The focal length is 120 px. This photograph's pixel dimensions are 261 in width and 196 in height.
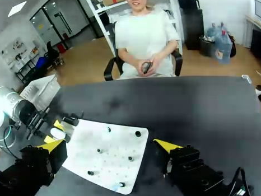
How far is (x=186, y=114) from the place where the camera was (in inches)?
10.84

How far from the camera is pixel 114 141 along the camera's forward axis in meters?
0.27

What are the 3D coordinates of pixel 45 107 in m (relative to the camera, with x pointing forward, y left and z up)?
(0.461, 0.402, -0.046)

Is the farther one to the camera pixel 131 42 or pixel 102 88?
pixel 131 42

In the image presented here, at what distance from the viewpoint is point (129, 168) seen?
221mm

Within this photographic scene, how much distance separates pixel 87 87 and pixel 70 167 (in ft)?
1.08

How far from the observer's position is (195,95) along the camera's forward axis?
0.30 m

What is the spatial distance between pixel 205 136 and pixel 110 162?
8.91 inches

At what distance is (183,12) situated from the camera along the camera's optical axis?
4.362 feet

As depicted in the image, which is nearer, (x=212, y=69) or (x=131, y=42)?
(x=131, y=42)

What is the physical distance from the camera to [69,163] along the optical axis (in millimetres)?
253

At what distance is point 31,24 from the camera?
2798 millimetres

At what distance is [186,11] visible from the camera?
130.8cm

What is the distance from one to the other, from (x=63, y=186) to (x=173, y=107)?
367 millimetres

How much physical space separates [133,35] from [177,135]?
752mm

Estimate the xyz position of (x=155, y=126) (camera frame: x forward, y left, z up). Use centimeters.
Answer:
(28.0, -6.2, -6.8)

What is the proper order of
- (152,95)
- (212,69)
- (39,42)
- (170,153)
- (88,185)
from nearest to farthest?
(170,153) → (88,185) → (152,95) → (212,69) → (39,42)

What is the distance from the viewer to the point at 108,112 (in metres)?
0.35

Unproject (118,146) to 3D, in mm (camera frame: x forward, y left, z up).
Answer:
(263, 26, -114)

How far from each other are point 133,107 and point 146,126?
0.07 meters

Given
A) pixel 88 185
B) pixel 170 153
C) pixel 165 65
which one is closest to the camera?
pixel 170 153

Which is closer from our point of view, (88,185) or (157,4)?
(88,185)

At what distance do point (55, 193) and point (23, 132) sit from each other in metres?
0.41
